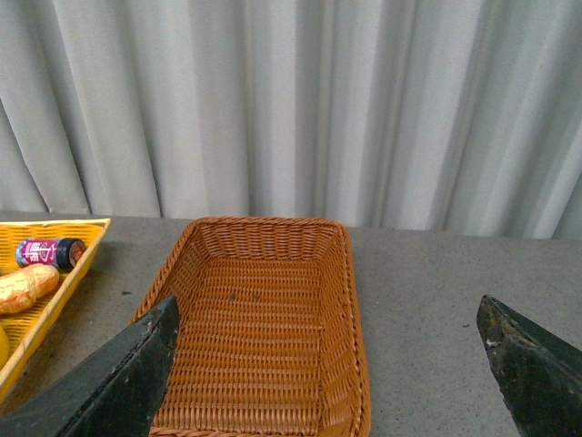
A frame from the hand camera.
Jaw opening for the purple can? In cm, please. Best guess: 3.8 cm.
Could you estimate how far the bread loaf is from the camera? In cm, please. About 45.3 cm from the camera.
